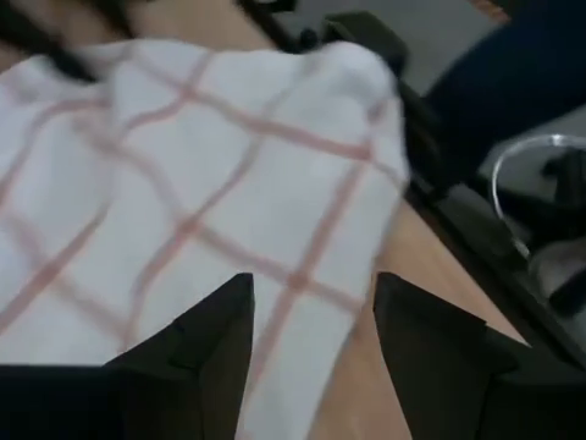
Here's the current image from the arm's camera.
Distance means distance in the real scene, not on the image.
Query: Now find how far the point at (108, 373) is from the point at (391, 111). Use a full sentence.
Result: Measured in 3D, the distance from the point at (391, 111) to the point at (108, 373) is 205mm.
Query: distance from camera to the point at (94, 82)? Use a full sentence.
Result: Seen from the camera, the point at (94, 82) lies at a depth of 234mm.
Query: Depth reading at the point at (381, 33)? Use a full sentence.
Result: In this image, the depth of the point at (381, 33) is roughly 218mm.
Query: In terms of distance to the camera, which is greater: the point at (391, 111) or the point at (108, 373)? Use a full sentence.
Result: Ranking the point at (391, 111) and the point at (108, 373) by depth, the farther comes out as the point at (391, 111).
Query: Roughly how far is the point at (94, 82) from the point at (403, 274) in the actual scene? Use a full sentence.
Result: Going straight from the point at (94, 82) to the point at (403, 274) covers 211mm.
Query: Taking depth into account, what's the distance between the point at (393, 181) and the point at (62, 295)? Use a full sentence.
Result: The 3D distance between the point at (393, 181) and the point at (62, 295) comes to 167mm.
